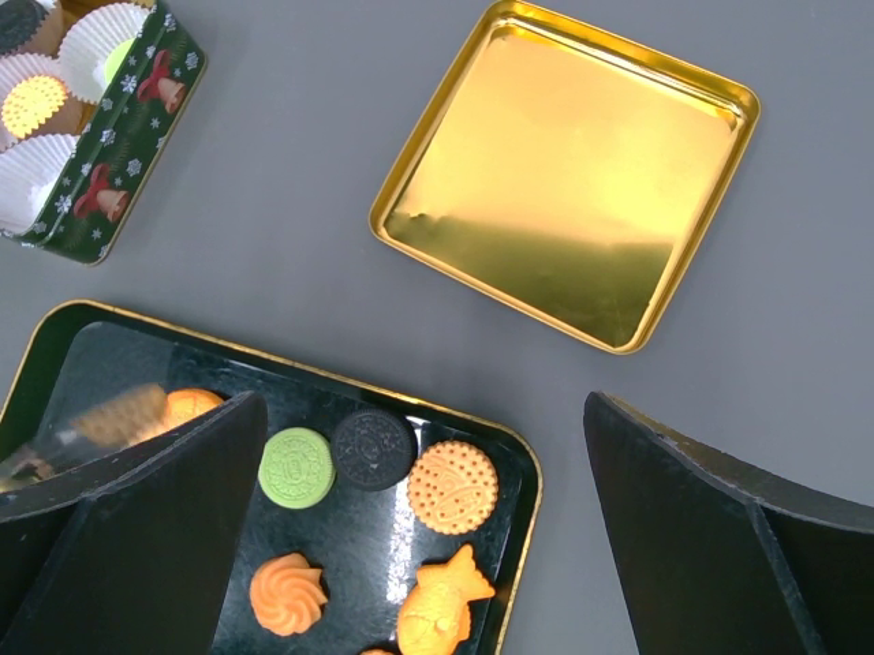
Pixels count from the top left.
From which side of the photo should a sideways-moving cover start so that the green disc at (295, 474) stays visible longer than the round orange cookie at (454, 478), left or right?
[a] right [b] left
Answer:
a
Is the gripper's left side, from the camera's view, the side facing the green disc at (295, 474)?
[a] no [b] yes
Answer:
b
